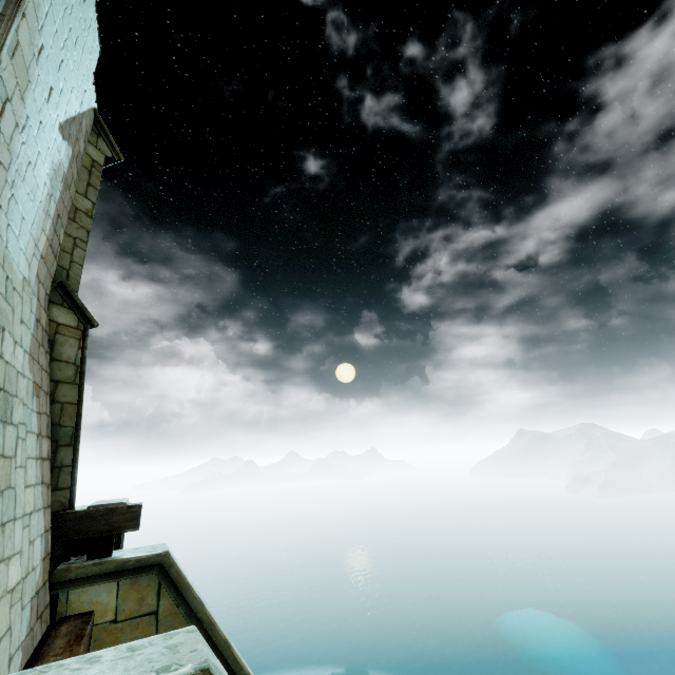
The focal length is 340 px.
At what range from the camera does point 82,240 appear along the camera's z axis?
6922 mm

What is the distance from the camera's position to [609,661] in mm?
63781

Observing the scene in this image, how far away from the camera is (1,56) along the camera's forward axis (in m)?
3.60

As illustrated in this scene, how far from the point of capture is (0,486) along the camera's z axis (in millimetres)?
3621

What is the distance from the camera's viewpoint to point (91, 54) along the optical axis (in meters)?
6.90

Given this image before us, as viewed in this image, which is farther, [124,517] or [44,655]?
[124,517]

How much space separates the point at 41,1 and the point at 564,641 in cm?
10424

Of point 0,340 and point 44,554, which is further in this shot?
point 44,554

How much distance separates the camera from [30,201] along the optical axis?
4824mm

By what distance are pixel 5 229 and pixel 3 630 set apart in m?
4.48

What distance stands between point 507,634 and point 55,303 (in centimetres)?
10481

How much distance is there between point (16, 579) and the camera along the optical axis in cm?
392

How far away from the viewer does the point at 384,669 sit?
7875cm

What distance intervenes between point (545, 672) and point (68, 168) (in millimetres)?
97576

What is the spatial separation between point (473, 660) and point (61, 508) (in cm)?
10557

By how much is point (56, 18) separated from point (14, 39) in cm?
172

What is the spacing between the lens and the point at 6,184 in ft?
13.4

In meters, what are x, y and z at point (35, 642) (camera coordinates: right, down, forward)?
(-3.99, 4.03, 4.45)

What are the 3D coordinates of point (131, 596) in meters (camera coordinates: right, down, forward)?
(-3.47, 4.36, 5.68)

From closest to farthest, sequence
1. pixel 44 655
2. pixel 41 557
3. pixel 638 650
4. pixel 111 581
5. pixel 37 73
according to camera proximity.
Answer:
pixel 44 655, pixel 37 73, pixel 41 557, pixel 111 581, pixel 638 650

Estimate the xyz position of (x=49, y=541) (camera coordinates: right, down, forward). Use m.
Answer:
(-4.55, 3.22, 5.32)

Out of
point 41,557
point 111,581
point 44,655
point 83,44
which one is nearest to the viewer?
point 44,655
